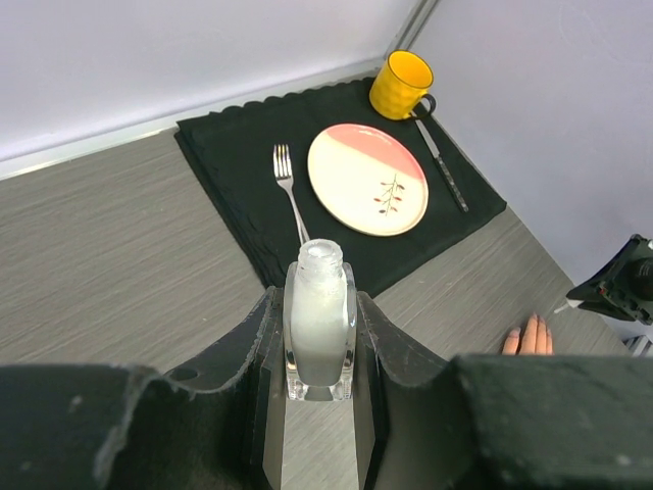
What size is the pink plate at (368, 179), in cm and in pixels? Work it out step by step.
Actual size ≈ 20.8 cm
Opposite edges: (320, 133), (413, 226)
Size in the image = √((413 - 320)² + (226 - 133)²) = 132 px
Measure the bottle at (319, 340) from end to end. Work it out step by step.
Actual size ≈ 4.7 cm
Opposite edges: (319, 239), (319, 399)
Size in the image = 399 - 239 = 160 px
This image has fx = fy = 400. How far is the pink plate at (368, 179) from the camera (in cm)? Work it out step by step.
Distance = focal length · actual size / size in the image = 400 · 20.8 / 132 = 63.0 cm
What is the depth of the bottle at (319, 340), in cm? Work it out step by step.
Distance = focal length · actual size / size in the image = 400 · 4.7 / 160 = 11.8 cm
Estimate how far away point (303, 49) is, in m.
0.67
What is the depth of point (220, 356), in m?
0.09
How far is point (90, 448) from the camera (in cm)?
2.9
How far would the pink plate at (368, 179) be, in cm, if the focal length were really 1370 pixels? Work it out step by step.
Distance = focal length · actual size / size in the image = 1370 · 20.8 / 132 = 215.9 cm
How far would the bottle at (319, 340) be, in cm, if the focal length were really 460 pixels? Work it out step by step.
Distance = focal length · actual size / size in the image = 460 · 4.7 / 160 = 13.5 cm
